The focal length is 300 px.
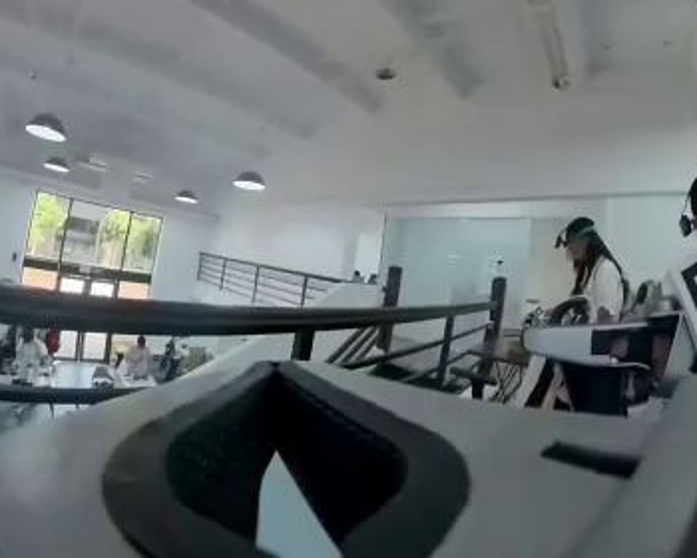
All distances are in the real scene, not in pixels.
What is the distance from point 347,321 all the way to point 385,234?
16.103 feet

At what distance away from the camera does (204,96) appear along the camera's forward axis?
376.8 centimetres

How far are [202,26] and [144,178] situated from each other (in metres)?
3.982

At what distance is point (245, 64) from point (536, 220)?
205.64 inches

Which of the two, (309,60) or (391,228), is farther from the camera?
(391,228)

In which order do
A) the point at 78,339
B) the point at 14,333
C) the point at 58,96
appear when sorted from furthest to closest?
1. the point at 78,339
2. the point at 14,333
3. the point at 58,96

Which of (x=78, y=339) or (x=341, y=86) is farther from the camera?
(x=78, y=339)

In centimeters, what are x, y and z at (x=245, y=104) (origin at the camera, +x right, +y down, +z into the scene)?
(-155.2, -278.3, 408.9)

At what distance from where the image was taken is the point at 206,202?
6496 mm

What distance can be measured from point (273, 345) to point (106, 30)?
430.1 centimetres

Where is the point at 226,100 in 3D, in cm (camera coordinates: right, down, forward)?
(-180.6, -275.0, 384.6)

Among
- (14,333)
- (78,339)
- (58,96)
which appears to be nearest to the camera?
(58,96)

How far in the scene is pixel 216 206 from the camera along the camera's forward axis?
662.9 cm

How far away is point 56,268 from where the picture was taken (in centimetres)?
454.7

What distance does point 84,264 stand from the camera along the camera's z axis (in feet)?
16.365

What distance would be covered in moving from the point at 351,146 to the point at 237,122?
2091 millimetres

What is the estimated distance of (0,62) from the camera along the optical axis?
1.790 m

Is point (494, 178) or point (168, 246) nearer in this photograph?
point (494, 178)

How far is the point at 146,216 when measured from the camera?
18.920ft

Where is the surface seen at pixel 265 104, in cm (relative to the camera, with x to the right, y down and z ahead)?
(-124.2, -281.1, 420.7)

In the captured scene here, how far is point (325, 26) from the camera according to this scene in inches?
104.37

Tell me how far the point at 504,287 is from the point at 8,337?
342.96 inches

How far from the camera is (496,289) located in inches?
133.29
